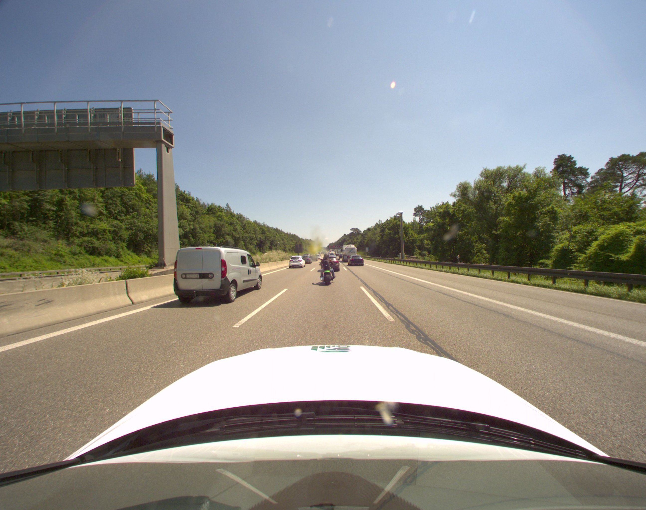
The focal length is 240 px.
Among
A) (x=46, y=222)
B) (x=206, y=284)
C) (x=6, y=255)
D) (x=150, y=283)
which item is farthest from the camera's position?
(x=46, y=222)

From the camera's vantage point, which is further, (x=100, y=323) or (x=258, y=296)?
(x=258, y=296)

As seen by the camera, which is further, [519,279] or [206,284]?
[519,279]

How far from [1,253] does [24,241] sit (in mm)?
4140

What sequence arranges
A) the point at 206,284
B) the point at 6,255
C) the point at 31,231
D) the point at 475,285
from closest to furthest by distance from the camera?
the point at 206,284 → the point at 475,285 → the point at 6,255 → the point at 31,231

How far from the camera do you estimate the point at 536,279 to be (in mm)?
12835

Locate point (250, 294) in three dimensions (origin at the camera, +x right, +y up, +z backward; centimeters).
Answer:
(-308, -162, -970)

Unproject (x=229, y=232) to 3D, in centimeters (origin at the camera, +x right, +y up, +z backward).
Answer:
(-3179, 687, -7847)

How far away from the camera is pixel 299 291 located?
10.1m

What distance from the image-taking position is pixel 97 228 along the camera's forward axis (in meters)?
35.0

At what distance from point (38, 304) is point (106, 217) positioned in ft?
137

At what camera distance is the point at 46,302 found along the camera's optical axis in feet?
18.7

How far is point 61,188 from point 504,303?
66.1ft

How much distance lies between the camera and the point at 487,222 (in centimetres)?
3359

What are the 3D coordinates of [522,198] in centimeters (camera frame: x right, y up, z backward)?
(1945, 538, -2409)

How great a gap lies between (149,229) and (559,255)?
54.6 metres

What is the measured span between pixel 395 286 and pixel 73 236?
4540 cm

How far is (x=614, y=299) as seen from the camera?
24.5ft

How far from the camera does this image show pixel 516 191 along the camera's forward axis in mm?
27043

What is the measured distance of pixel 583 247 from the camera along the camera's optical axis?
61.3 ft

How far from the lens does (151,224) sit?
1654 inches

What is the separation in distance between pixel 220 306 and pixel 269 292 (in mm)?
2636
